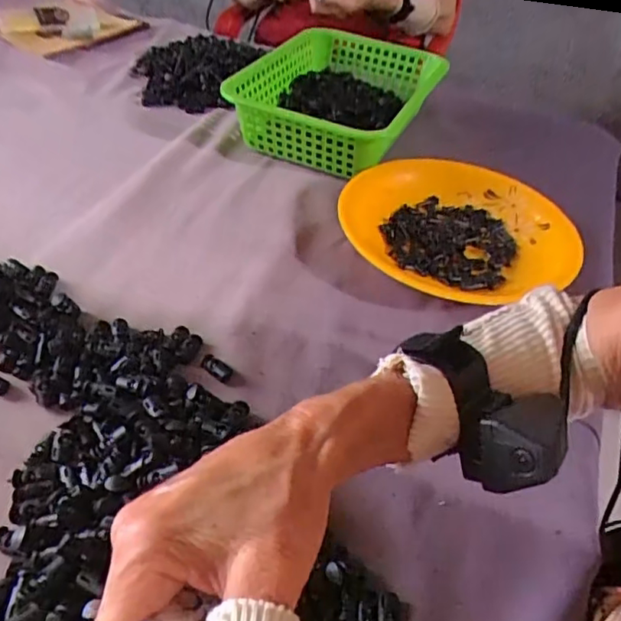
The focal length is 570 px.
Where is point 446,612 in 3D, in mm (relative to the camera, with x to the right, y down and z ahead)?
(83, 185, 348)

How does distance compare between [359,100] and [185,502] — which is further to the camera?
[359,100]

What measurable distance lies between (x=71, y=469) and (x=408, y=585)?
231 mm

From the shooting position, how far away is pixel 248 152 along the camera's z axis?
2.388 feet

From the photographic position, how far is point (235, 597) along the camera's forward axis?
17.9 cm

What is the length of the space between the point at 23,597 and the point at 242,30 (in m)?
1.073

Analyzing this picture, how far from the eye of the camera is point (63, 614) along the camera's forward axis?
0.297 m

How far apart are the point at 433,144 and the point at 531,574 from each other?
669 mm

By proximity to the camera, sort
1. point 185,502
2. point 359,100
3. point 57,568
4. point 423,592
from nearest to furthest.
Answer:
1. point 185,502
2. point 57,568
3. point 423,592
4. point 359,100

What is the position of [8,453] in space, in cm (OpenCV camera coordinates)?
(-20.8, 9.8, 39.3)

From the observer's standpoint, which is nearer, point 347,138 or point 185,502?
point 185,502

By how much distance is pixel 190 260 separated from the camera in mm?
562

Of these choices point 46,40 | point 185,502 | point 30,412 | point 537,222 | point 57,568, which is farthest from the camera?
point 46,40

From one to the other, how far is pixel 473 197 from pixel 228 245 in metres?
0.299

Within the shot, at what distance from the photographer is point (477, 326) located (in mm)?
324

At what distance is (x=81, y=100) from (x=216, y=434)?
60.4cm

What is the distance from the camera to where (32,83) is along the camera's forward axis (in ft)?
2.600

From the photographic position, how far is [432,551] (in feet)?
1.235

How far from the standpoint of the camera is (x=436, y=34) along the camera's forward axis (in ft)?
3.684

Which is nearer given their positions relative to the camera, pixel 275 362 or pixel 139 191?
pixel 275 362

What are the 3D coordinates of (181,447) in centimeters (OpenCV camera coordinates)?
(-8.4, 8.9, 37.2)

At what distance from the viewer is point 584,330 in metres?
0.326

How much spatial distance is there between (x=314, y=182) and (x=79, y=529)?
0.480 m
